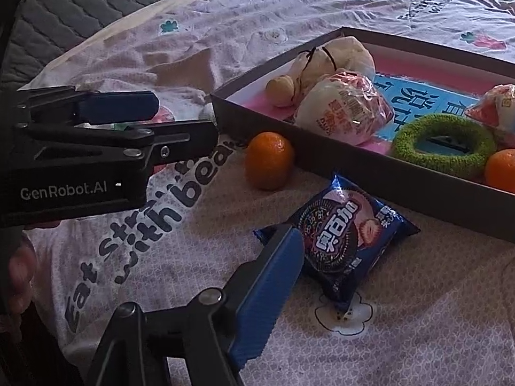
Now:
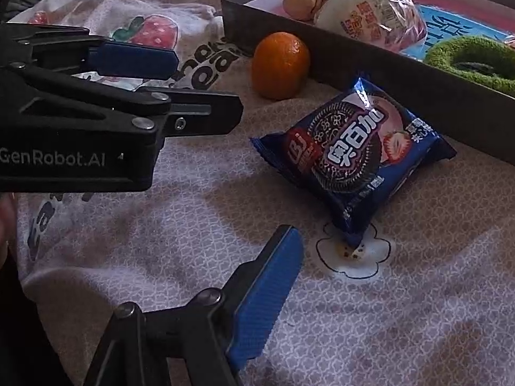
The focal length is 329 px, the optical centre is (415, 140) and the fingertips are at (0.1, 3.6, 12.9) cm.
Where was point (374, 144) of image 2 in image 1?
[352, 231]
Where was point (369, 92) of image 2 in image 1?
[344, 187]
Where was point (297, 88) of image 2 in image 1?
[285, 180]
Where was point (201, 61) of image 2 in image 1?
[201, 157]
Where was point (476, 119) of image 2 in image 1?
[436, 198]
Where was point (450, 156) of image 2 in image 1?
[416, 232]
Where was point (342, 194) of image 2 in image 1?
[330, 273]
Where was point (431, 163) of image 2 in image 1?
[402, 239]
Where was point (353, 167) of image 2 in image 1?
[337, 252]
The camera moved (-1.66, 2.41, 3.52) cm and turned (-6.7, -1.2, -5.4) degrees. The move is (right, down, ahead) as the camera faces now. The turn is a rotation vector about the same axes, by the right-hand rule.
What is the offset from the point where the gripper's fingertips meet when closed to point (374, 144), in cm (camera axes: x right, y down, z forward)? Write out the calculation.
Same point in image 1: (352, 231)
Lens distortion: too large to triangulate
Estimated depth ≈ 14.1 cm
Right of the camera = (x − centre x) × depth ÷ focal length = (374 − 415) × 14.1 ÷ 329 = -1.8 cm
Down from the camera = (y − centre y) × depth ÷ focal length = (144 − 140) × 14.1 ÷ 329 = 0.2 cm
From the fingertips = (right, down, depth) − fingertips = (-1.8, 0.2, 14.1) − (0.1, 3.6, 12.9) = (-1.9, -3.4, 1.2) cm
Is that point where the fingertips would close? no
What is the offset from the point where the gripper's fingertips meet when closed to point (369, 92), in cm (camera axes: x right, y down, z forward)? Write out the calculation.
Same point in image 1: (344, 187)
Lens distortion: small
Corrected for the turn = (344, 187) rotated by (6.7, 1.2, 5.4) degrees = (350, 142)
Disparity in y = 142 − 92 = 50 px
Pixels from centre = 142 − 140 = 2 px
Depth = (focal length × move down − pixels from centre × move ahead) ÷ disparity = (329 × 2.41 − 2 × 3.52) ÷ 50 = (792.89 − 7.04) ÷ 50 = 785.85 ÷ 50 = 15.7 cm
Right of the camera = (x − centre x) × depth ÷ focal length = (369 − 415) × 15.7 ÷ 329 = -2.2 cm
Down from the camera = (y − centre y) × depth ÷ focal length = (92 − 140) × 15.7 ÷ 329 = -2.3 cm
From the fingertips = (right, down, depth) − fingertips = (-2.2, -2.3, 15.7) − (0.1, 3.6, 12.9) = (-2.3, -5.9, 2.8) cm
Is that point where the fingertips would close? no
